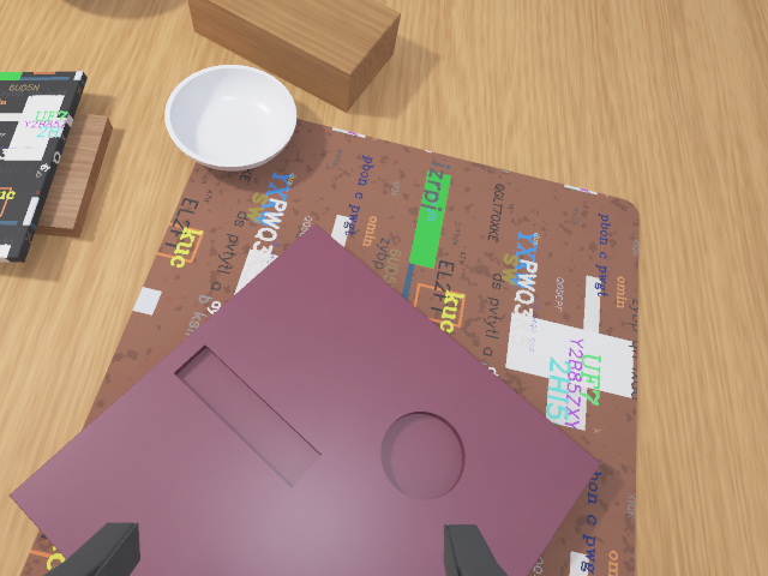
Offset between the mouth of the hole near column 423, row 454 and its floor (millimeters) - 6 millimeters
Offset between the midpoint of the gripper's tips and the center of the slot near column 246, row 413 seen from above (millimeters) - 66 millimeters
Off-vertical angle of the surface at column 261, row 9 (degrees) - 90°
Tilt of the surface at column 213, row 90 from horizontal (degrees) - 48°
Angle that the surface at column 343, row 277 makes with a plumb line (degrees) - 90°
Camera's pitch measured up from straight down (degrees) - 25°
